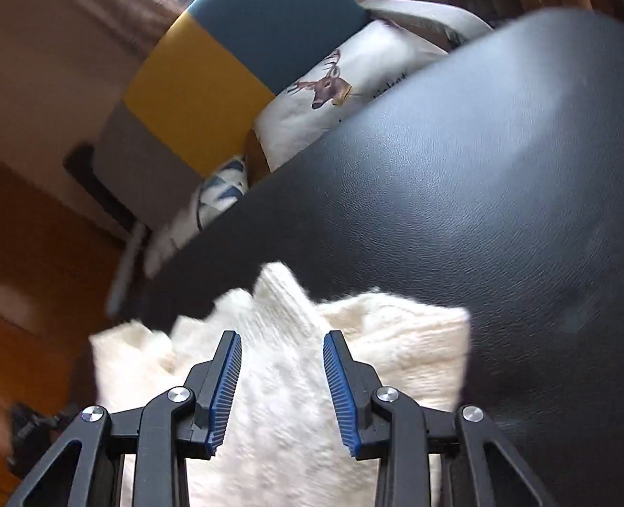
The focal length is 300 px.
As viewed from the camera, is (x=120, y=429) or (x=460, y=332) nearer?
(x=120, y=429)

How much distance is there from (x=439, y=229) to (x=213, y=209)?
682mm

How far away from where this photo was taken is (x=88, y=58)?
2.351 ft

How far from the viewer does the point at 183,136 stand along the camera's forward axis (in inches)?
33.95

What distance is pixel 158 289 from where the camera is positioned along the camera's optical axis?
49.4 centimetres

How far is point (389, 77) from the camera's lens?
52.3 cm

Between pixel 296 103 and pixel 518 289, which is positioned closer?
pixel 518 289

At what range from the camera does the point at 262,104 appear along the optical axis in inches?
31.37

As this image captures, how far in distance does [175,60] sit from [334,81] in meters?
0.521

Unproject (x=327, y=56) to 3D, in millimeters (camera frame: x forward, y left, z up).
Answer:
(696, -58, 556)

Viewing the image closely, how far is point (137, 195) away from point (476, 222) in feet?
3.940

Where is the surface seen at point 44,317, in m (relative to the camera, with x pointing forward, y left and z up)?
(0.930, 1.249, -0.307)

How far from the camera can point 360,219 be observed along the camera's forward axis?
0.249m

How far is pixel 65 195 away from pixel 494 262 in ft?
6.085

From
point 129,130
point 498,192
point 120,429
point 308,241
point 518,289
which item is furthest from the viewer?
point 129,130

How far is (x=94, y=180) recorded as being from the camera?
1.010 meters

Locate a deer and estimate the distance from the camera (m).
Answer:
[335,91], 0.583 m

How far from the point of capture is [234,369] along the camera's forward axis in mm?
104

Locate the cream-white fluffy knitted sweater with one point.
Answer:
(287, 403)
